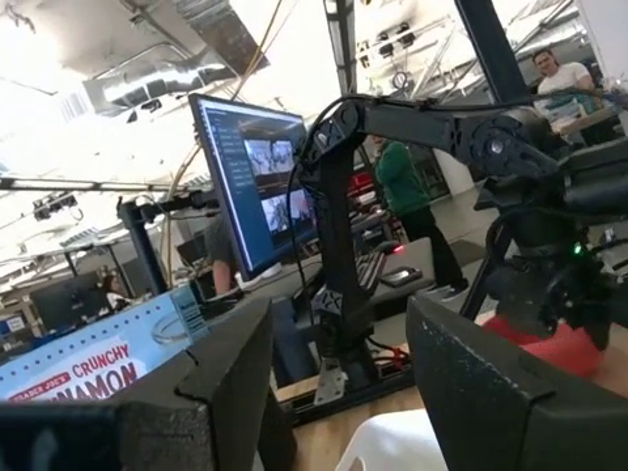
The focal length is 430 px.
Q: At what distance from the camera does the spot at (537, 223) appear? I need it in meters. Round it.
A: It's 0.4 metres away.
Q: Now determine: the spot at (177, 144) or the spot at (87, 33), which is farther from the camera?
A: The spot at (177, 144) is further away.
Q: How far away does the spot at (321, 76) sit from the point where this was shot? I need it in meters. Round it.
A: Roughly 4.2 metres from the viewpoint.
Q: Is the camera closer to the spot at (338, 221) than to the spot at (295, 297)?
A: Yes
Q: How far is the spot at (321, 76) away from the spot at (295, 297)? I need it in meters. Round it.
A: It's about 3.5 metres.
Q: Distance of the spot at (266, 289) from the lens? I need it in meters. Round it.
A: The depth is 1.2 metres.
